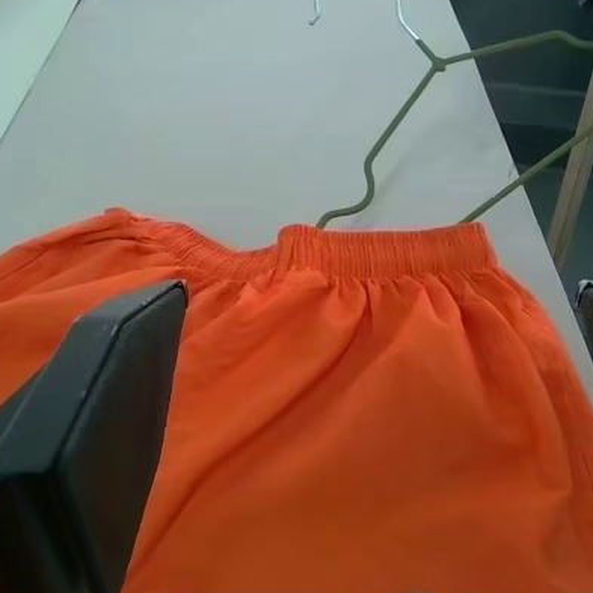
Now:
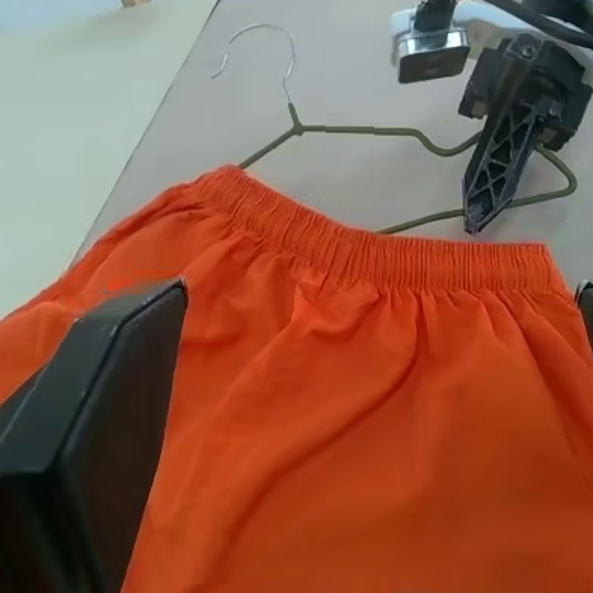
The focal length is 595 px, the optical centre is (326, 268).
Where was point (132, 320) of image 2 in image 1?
on the gripper
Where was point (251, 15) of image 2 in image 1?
[120, 13]
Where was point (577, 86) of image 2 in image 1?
moved
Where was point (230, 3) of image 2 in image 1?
out of view
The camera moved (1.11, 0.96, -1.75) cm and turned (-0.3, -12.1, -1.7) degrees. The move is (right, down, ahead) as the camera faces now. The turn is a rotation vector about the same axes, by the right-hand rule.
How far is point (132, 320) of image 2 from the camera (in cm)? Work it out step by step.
Same point in image 1: it moves with the camera, so can't triangulate
Depth ≈ 7.9 cm
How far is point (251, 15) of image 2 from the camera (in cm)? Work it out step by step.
Same point in image 1: (120, 13)
Lens distortion: small
Corrected for the turn = (120, 13) rotated by (0.3, 12.1, 1.7) degrees = (260, 17)
Parallax in x = 260 - 251 = 9 px, too small to triangulate
Depth ≈ 70.3 cm
